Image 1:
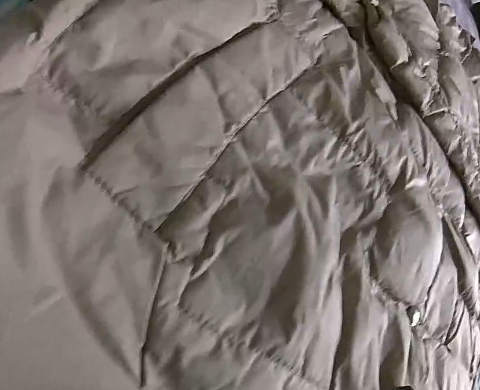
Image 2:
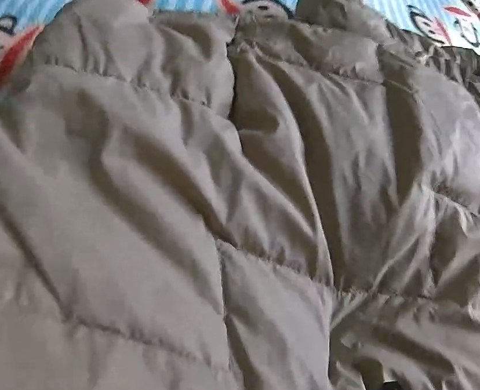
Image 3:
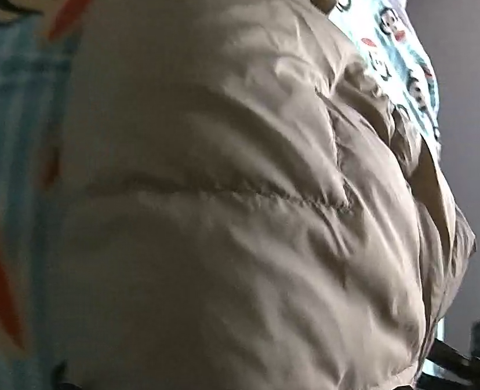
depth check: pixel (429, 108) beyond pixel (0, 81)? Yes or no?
Yes
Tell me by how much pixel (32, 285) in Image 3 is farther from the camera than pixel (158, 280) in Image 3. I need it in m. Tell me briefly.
Approximately 0.038 metres.
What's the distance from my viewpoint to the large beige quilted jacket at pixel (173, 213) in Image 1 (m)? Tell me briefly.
I'd estimate 0.129 metres.
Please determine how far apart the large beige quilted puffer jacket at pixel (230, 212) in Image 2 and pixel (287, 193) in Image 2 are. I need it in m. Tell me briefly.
My estimate is 0.026 metres.
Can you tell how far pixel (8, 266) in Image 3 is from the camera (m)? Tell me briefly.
It's about 0.127 metres away.
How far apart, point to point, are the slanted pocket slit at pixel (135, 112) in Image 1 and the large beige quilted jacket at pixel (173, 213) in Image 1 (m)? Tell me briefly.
Around 0.043 metres, point to point.
